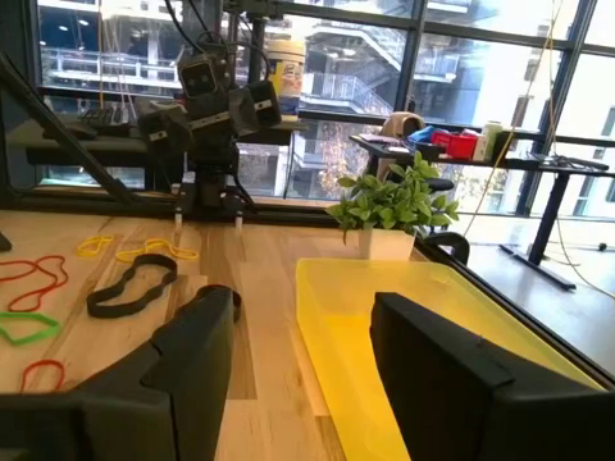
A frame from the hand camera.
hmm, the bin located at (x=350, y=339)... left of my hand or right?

right

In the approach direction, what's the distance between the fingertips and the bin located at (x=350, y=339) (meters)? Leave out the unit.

0.27

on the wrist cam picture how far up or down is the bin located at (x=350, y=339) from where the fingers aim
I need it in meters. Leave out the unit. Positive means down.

+0.20

